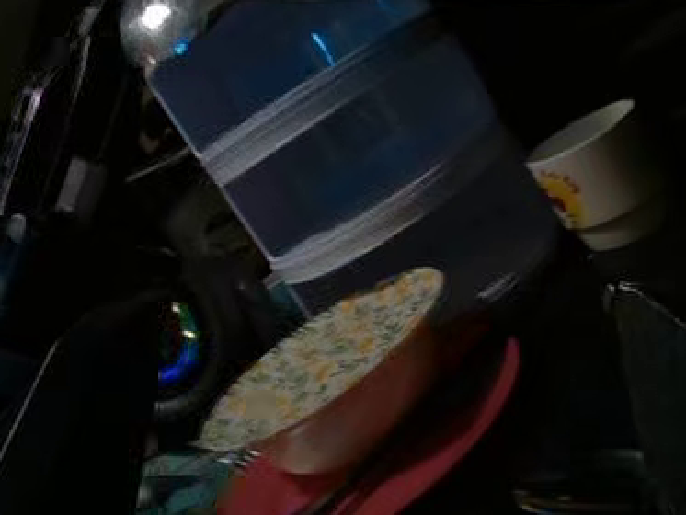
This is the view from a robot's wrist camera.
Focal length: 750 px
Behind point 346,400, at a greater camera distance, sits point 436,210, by 5.3 inches.
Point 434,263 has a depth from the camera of 20.6 inches.
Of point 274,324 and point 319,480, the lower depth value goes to point 319,480.
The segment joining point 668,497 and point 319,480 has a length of 13.4 inches.
